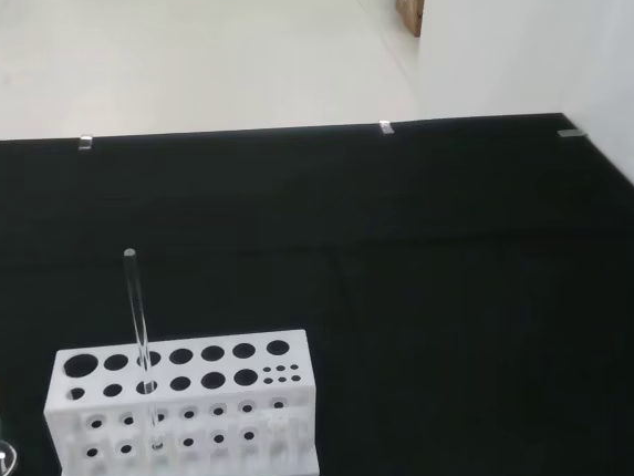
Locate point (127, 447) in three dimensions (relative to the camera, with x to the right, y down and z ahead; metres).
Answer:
(-0.177, 0.197, 0.634)

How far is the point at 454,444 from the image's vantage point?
0.65 m

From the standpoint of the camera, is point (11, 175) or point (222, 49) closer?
point (11, 175)

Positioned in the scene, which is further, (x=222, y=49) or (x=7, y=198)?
(x=222, y=49)

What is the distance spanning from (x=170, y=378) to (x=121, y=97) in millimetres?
2182

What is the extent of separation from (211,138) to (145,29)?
224.8 centimetres

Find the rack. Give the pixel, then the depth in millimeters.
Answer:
(180,415), 624 millimeters

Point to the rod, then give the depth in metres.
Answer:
(138, 332), 0.535 metres

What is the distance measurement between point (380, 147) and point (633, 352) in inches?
20.46

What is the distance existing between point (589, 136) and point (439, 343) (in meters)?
0.61

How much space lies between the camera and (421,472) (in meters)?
0.63

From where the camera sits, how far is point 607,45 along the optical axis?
1115 millimetres

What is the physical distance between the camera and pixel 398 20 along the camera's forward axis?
336.2 cm

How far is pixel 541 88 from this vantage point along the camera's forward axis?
132.7 centimetres

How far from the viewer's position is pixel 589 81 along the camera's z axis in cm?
117.4

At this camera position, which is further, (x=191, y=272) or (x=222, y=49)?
(x=222, y=49)

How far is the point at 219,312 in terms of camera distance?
0.79 m

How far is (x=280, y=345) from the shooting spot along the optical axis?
63.6 cm

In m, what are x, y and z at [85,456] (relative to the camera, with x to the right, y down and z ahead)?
(-0.210, 0.199, 0.616)
